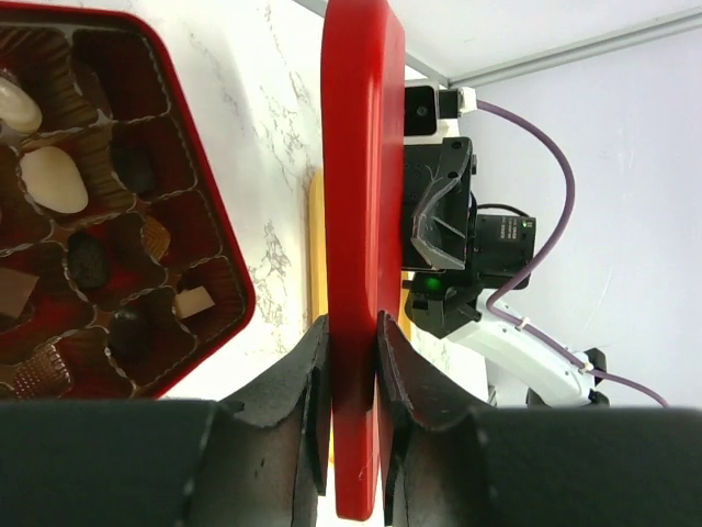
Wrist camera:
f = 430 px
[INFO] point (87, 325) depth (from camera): 197 millimetres
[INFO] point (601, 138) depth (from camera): 853 millimetres
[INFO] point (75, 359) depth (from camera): 224 millimetres
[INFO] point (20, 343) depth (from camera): 182 millimetres
